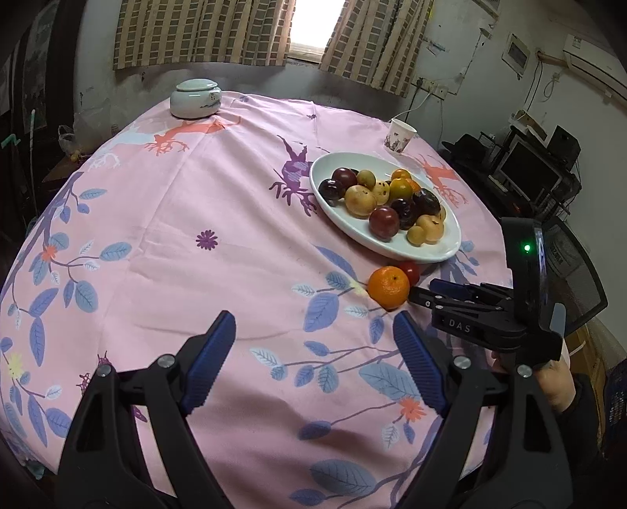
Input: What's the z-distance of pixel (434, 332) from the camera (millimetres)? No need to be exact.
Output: 234 millimeters
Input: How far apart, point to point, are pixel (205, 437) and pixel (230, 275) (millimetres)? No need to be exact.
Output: 152 millimeters
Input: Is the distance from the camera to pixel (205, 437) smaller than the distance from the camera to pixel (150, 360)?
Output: yes
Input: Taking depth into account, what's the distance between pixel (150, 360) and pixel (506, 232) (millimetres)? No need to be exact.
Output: 293 millimeters
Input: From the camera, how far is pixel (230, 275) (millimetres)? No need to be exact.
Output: 225 millimeters
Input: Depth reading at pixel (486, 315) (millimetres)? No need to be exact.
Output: 150 millimeters
